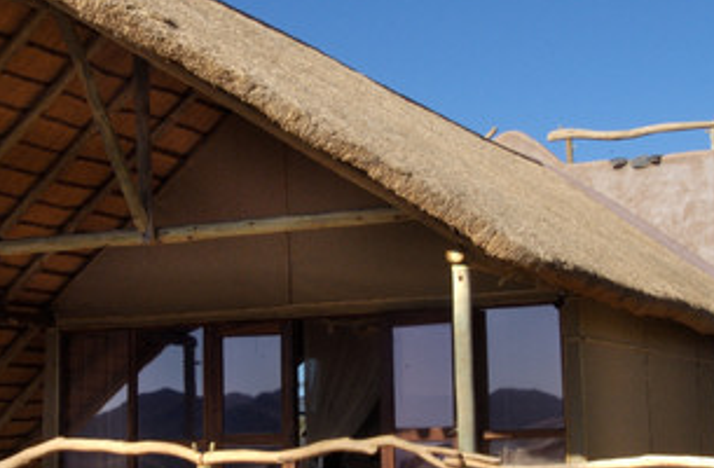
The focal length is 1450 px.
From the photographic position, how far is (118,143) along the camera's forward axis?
29.7 ft

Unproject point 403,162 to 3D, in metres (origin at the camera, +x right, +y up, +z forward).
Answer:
(0.25, 0.38, 7.75)

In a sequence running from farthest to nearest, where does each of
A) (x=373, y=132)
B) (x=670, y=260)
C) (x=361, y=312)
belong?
(x=670, y=260)
(x=361, y=312)
(x=373, y=132)

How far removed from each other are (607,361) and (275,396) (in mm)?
2370

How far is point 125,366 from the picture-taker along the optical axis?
11.0m

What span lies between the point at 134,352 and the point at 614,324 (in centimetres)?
358

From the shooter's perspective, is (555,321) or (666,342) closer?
(555,321)

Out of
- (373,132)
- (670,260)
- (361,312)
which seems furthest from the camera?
(670,260)

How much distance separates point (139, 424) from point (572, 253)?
159 inches

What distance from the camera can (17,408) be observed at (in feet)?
40.6

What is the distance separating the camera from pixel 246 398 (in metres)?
10.5

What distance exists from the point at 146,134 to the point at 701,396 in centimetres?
583

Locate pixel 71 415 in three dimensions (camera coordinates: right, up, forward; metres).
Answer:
(-2.20, -1.40, 11.10)

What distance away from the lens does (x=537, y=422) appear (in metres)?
9.55

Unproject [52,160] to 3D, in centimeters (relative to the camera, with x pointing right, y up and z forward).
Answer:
(-211, 51, 1001)

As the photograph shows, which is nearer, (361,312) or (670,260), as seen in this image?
(361,312)

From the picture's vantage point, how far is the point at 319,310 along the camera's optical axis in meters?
10.2

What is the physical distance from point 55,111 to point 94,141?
1.96 ft

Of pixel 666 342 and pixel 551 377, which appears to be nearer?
pixel 551 377

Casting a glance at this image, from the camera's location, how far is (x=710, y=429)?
40.9 feet

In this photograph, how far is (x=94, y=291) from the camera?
36.4 ft

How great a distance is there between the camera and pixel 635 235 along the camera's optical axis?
13.0 meters

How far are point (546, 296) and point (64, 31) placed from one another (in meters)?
3.57
